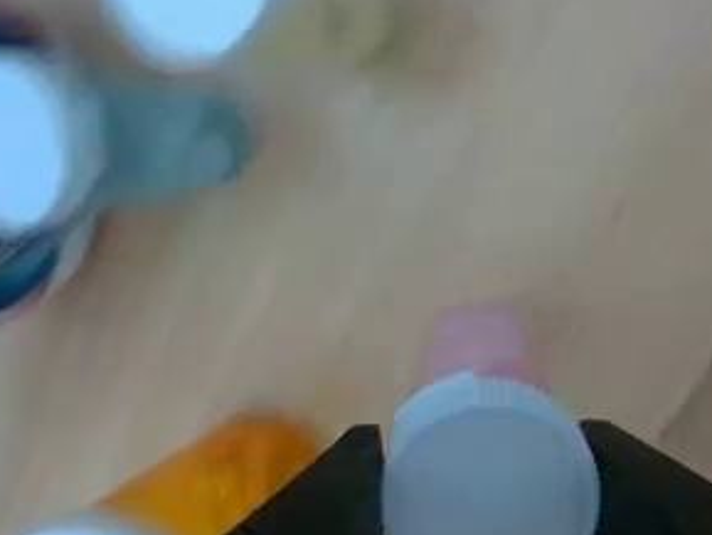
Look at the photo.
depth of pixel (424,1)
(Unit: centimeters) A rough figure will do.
16 centimeters
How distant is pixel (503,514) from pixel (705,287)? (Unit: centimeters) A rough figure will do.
8 centimeters
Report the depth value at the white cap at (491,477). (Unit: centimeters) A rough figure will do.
9 centimeters
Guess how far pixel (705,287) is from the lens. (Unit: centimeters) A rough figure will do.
15 centimeters
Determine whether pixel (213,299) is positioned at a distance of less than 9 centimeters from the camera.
no
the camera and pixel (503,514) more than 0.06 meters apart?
yes
